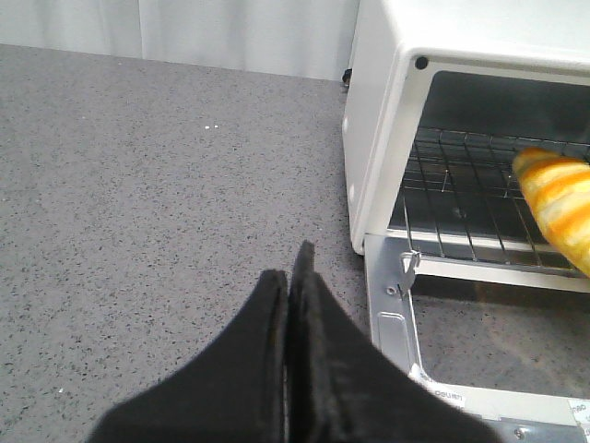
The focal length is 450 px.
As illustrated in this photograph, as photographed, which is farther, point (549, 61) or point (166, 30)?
point (166, 30)

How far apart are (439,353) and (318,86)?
0.451 m

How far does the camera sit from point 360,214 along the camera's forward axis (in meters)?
0.357

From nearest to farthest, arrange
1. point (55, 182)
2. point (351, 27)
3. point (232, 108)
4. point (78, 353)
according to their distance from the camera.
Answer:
point (78, 353) < point (55, 182) < point (232, 108) < point (351, 27)

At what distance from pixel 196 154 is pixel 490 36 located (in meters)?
0.331

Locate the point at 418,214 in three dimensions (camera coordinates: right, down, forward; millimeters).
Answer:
(110, 12, 404)

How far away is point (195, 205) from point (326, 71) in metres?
0.359

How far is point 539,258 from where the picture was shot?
369 millimetres

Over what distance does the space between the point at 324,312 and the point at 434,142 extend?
0.449 metres

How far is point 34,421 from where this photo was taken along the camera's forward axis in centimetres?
27.7

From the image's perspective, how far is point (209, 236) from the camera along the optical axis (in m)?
0.412

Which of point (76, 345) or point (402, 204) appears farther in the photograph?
point (402, 204)

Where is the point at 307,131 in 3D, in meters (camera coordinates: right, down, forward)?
(0.015, -0.088, 0.574)

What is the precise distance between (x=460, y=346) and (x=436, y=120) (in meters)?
0.258

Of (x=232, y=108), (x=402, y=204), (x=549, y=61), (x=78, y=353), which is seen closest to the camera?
(x=549, y=61)

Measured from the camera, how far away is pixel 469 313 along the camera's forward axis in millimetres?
368

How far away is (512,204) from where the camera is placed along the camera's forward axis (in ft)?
1.463

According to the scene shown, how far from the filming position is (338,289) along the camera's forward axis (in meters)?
0.377

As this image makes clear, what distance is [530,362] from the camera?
33.8 centimetres

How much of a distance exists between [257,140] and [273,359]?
0.480 meters

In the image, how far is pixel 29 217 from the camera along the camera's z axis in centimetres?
41.1

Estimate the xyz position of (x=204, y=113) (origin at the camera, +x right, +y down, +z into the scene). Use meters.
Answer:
(-0.118, -0.114, 0.586)

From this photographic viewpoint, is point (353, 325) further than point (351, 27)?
No
